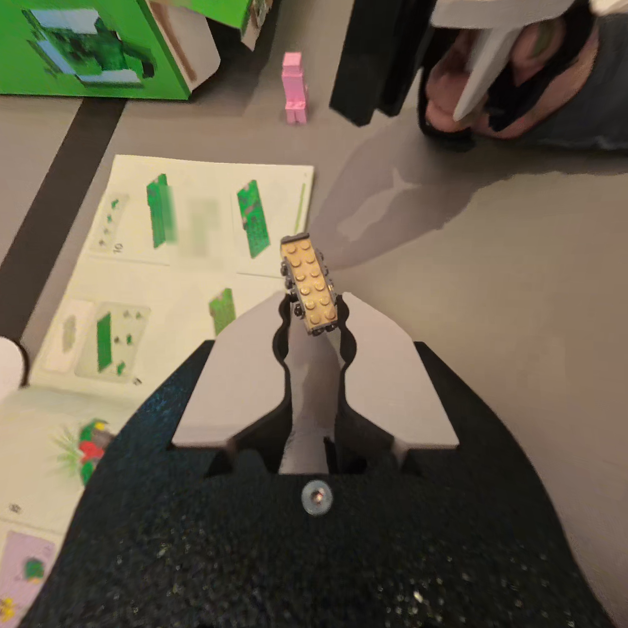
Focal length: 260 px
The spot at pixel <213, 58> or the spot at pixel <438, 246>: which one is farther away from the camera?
the spot at pixel <213, 58>
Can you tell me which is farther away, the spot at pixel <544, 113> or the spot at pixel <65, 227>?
the spot at pixel <65, 227>
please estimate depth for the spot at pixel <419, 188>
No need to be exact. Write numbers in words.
eight inches
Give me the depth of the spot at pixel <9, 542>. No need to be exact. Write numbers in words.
six inches
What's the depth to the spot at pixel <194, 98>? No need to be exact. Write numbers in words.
ten inches
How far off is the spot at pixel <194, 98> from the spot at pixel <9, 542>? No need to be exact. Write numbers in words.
fourteen inches
